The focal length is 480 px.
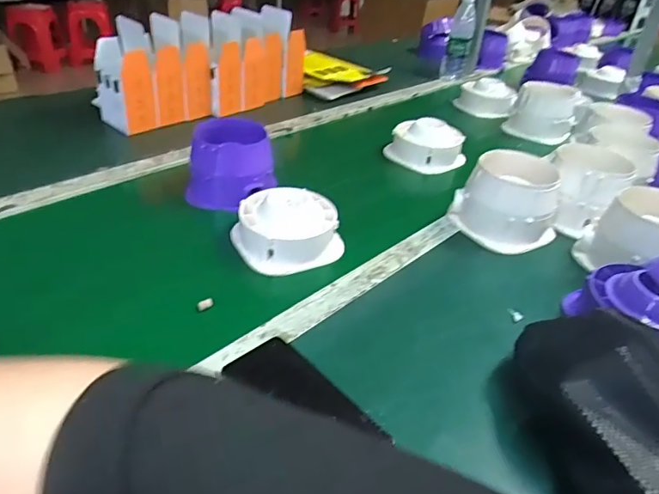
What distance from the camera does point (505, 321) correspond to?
561 mm

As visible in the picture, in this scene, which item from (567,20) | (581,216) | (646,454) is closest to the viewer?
(646,454)

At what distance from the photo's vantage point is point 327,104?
3.623 feet

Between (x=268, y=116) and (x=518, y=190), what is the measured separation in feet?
2.084

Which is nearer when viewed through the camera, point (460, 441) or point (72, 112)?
point (460, 441)

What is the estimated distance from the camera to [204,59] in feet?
3.028

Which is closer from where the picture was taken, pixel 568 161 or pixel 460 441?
pixel 460 441

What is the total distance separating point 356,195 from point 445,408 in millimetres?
533

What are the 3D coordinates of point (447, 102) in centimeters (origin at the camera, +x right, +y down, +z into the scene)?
(30.5, -37.4, 124.4)

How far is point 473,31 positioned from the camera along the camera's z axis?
51.73 inches

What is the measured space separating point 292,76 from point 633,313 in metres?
0.866

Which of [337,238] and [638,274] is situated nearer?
[638,274]

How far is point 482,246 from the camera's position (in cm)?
70.0

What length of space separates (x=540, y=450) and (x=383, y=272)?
0.275 meters

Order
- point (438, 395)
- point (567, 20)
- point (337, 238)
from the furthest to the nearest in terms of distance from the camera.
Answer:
point (567, 20) > point (337, 238) > point (438, 395)

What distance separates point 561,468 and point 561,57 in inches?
54.76

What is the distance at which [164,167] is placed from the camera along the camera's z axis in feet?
2.567

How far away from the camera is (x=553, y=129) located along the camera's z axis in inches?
40.79

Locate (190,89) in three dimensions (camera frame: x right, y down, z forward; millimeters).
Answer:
(-273, -308, 931)

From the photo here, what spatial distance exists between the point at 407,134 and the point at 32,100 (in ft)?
2.461

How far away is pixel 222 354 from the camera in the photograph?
0.482 meters

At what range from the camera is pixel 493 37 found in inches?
60.44

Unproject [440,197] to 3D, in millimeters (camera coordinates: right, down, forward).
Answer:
(208, -94, 902)
